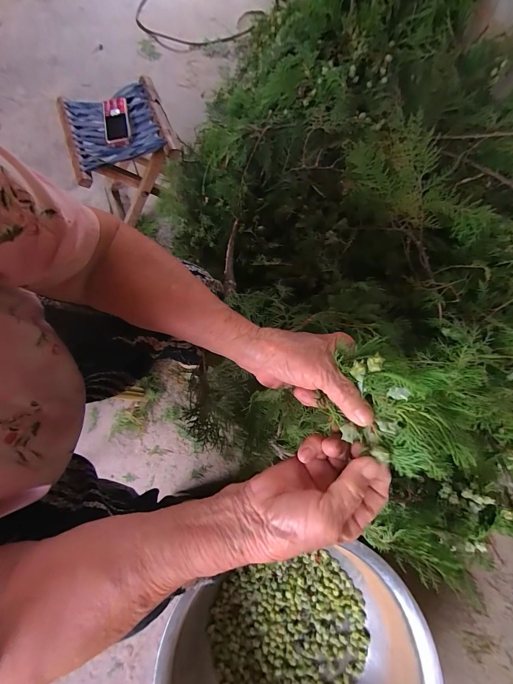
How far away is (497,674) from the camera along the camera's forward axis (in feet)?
1.92

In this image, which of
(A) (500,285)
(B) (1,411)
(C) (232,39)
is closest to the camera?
(B) (1,411)

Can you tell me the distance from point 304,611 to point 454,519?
0.40 m

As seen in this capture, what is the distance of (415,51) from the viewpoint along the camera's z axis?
2.198ft

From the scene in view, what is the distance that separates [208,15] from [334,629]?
183.1 cm

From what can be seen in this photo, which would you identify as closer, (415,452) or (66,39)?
(415,452)

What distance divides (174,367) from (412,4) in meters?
1.02

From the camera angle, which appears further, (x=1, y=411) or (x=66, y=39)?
(x=66, y=39)

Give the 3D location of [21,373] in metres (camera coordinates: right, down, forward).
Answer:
(-0.216, 0.029, 0.272)

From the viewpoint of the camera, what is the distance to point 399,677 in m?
0.53

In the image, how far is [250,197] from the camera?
766 millimetres

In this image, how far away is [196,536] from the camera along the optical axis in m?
0.23

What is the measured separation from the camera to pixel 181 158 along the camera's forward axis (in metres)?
0.69

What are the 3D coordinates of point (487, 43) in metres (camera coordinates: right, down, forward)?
(0.538, -0.694, 0.690)

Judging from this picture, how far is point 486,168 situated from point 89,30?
4.608 ft

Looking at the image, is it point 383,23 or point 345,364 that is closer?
point 345,364

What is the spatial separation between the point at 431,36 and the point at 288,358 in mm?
873

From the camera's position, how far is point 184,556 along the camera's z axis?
0.713 ft

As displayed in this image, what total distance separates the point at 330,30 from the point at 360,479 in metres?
0.92

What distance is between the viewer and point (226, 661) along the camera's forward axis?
1.925 feet

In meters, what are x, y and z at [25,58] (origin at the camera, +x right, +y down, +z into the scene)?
(-0.809, -0.990, 1.033)

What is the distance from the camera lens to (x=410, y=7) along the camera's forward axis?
2.264 ft

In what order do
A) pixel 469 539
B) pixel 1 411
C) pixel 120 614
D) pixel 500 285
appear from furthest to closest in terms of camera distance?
1. pixel 500 285
2. pixel 469 539
3. pixel 1 411
4. pixel 120 614
